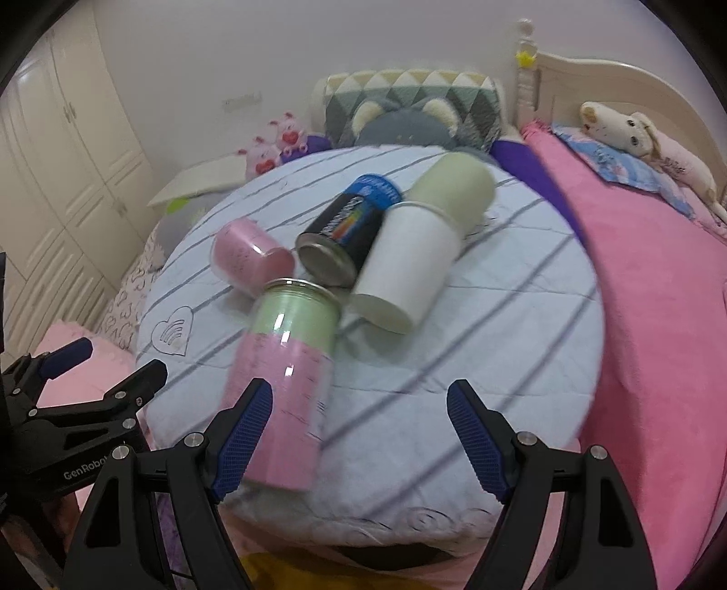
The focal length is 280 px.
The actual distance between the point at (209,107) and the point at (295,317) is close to 163.4 cm.
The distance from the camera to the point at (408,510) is 14.5 cm.
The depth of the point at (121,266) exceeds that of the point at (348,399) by 116.0 cm.
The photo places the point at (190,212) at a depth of 102.5 cm.
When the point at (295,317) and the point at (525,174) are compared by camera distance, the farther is the point at (525,174).
